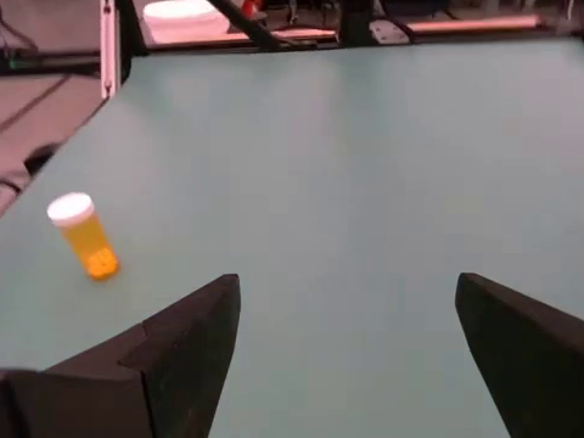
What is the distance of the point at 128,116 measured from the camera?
1.634 feet

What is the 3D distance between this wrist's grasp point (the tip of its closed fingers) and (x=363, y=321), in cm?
14.6

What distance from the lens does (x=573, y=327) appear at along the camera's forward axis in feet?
0.226

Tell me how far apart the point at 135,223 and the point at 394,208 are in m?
0.218

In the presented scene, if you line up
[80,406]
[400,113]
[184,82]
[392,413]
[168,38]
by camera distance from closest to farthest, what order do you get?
1. [80,406]
2. [392,413]
3. [400,113]
4. [184,82]
5. [168,38]

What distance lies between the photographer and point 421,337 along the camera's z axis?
0.233 meters

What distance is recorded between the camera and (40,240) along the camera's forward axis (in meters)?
0.326

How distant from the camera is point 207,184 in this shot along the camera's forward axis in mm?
371

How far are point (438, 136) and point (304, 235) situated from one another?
0.205 meters

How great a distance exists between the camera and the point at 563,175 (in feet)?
1.133

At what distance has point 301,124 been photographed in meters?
0.450

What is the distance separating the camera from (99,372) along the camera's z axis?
5.7cm

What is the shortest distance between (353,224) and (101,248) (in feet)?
0.613

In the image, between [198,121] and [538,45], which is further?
[538,45]

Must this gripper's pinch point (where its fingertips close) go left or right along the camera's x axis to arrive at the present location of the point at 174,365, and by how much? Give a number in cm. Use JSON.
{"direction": "left", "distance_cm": 3.5}

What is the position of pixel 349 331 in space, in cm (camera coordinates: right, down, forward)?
(3.6, 6.9, 24.0)

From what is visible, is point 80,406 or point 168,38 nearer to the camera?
point 80,406

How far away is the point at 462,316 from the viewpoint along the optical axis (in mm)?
100

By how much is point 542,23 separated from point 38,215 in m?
0.804

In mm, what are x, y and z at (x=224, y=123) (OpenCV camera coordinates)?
(-79, -112, 464)

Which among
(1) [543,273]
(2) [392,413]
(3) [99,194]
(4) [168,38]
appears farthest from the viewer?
(4) [168,38]

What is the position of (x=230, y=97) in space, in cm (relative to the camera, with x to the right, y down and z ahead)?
(-8.0, -15.8, 51.8)

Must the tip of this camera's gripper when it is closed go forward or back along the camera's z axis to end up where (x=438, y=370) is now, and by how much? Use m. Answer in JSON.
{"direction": "forward", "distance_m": 0.107}

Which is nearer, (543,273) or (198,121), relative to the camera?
(543,273)

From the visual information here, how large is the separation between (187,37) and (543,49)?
0.594 meters

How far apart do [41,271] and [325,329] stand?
216 millimetres

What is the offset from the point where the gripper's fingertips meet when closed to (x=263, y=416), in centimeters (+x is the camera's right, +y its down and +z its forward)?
(-3.0, 8.4, 9.6)
